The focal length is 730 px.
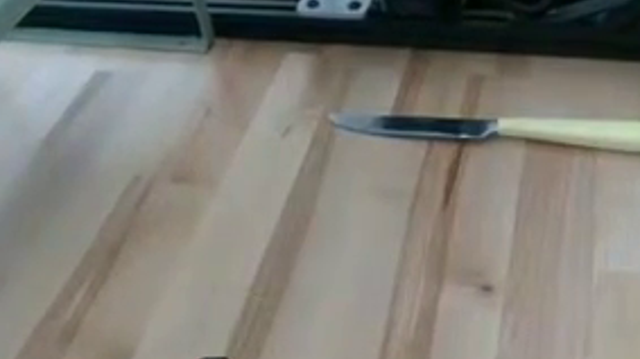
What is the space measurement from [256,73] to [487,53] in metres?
0.159

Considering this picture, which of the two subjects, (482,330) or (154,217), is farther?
(154,217)

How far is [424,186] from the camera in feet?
1.381

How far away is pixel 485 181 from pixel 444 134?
0.046 m

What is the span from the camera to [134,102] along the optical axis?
0.519 meters

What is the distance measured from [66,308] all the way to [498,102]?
0.279m

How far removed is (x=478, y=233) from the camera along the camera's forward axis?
0.388 metres

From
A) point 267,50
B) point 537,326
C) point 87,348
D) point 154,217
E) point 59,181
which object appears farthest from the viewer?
point 267,50

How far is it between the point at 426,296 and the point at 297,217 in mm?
93

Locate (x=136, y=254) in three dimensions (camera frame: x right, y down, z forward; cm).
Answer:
(-9.8, 4.2, 41.6)

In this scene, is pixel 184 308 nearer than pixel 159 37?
Yes

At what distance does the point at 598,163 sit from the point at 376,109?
0.144 metres

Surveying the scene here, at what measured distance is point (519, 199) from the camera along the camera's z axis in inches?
15.82

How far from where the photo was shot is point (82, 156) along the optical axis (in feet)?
1.594

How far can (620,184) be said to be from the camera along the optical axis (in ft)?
1.306

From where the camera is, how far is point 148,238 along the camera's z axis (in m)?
0.424

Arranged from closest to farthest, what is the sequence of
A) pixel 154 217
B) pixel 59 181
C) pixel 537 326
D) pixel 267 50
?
pixel 537 326, pixel 154 217, pixel 59 181, pixel 267 50

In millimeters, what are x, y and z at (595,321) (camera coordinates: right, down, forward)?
(133, 68, 335)

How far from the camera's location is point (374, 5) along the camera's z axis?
0.528 m

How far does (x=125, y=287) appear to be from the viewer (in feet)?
1.310

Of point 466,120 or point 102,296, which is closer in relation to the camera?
point 102,296

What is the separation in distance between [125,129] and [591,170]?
294mm

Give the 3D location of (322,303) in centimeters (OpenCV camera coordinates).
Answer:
(0.2, 6.3, 37.0)
